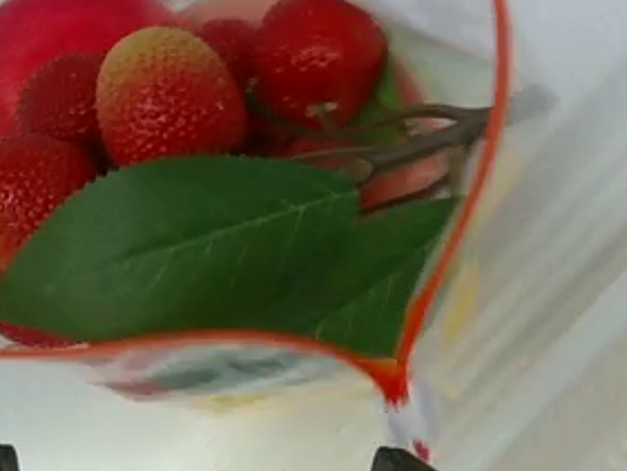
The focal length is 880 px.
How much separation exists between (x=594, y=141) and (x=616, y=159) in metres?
0.01

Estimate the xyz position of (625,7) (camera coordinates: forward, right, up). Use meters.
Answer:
(0.431, 0.139, 0.101)

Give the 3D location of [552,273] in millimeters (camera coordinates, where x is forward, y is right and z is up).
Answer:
(404, 105, -18)

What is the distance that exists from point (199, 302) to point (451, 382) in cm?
24.7

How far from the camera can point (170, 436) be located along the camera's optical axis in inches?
15.85

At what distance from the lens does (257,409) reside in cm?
40.2

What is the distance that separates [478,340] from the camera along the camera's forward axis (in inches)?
15.75

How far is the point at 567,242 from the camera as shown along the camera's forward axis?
407mm

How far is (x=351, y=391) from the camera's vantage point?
15.75 inches

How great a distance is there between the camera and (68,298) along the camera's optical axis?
0.17 m

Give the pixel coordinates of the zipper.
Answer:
(148, 349)

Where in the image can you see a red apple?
(41,30)

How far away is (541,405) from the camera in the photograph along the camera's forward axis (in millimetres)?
291

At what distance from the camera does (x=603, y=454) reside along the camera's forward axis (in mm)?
379

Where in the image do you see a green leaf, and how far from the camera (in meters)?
[204,242], 0.170 meters
